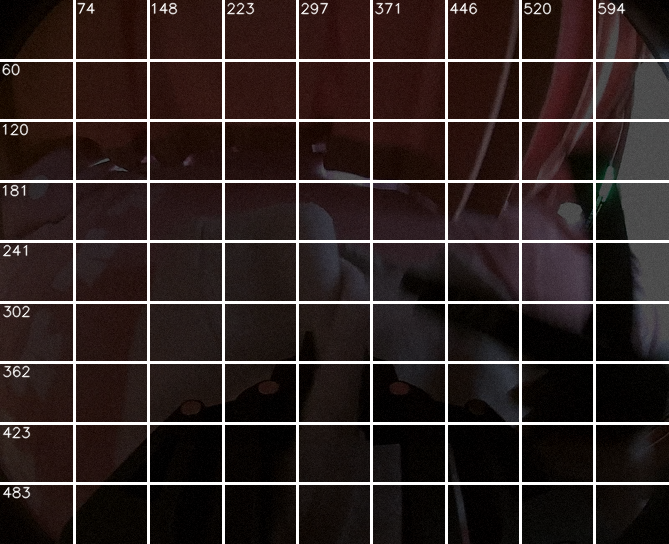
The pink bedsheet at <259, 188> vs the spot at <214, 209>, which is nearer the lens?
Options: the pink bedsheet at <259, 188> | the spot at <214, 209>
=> the spot at <214, 209>
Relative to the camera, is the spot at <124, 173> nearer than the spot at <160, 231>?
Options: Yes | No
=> No
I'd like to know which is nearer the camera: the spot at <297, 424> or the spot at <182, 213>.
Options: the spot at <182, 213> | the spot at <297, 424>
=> the spot at <297, 424>
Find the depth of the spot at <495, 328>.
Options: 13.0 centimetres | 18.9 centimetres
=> 13.0 centimetres
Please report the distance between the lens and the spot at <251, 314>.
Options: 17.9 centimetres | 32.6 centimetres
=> 17.9 centimetres
